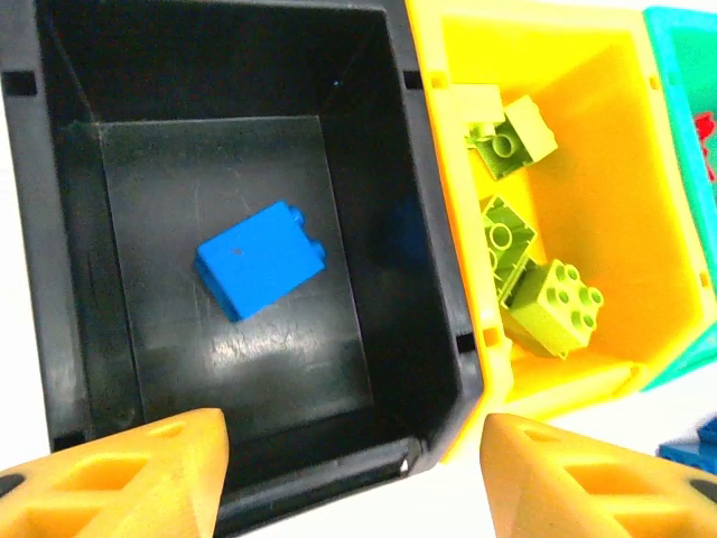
The planar move that aligns the end effector with the black bin @ (45, 224) is 75 mm to the left and 36 mm up.
Ignoring sideways offset, the black bin @ (45, 224) is ahead of the fingertips along the approach axis by 30 mm.
